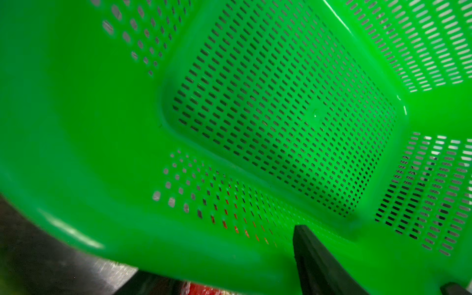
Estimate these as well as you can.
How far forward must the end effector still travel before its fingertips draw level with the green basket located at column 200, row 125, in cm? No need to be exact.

About 7 centimeters.

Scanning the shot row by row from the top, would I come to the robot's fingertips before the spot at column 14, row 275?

Yes.

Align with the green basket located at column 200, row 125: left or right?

Left.

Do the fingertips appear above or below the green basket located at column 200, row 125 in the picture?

Below.

